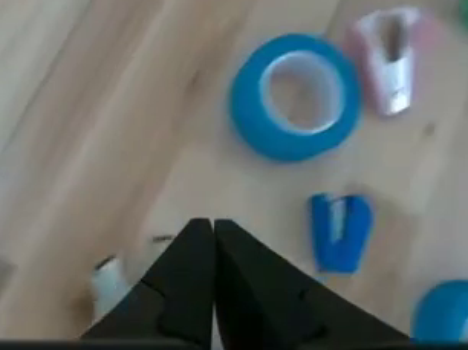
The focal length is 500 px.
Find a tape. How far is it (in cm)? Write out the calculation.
Pixel: (295, 54)
Edges: (251, 144), (340, 55)
Span in the image = √((340 - 251)² + (144 - 55)²) = 126 px
Physical span ≈ 6.5 cm
Distance from the camera = focal length × physical span / span in the image = 500 × 6.5 / 126 = 25.8 cm
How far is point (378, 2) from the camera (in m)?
0.290
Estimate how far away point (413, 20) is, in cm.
27.3
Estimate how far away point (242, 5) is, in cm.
27.4
